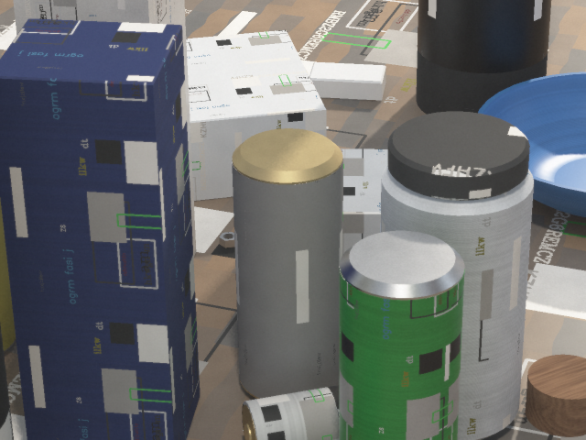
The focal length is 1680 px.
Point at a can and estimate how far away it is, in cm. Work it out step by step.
Position in the image: (287, 260)
Edges: (286, 128), (295, 391)
Size in the image = sqrt((295 - 286)^2 + (391 - 128)^2) = 263 px
Actual size ≈ 13.1 cm
Distance = focal length * actual size / size in the image = 1680 * 13.1 / 263 = 83.7 cm
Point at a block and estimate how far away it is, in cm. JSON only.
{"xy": [349, 81], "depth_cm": 115.5}
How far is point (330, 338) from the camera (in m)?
0.833
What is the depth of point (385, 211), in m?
0.777
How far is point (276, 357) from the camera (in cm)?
82.9
